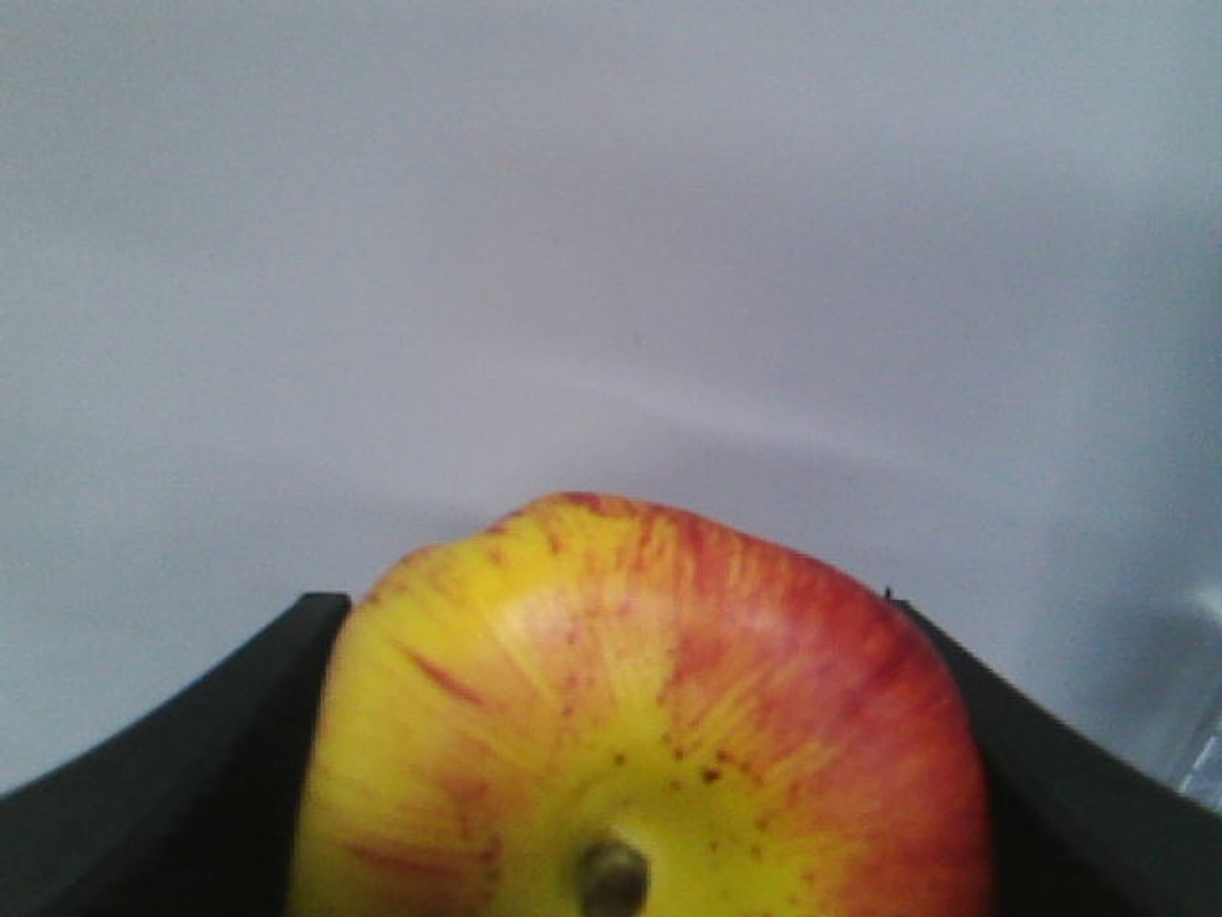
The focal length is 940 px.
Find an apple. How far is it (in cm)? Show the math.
Location: (604, 705)
Edge pixels: (321, 704), (961, 704)
Size in pixels = 961 - 321 = 640 px
Actual size ≈ 5.9 cm
Distance = focal length * actual size / size in pixels = 940 * 5.9 / 640 = 8.7 cm
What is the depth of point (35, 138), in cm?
14.9
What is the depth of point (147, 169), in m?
0.148
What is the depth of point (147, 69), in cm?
14.4
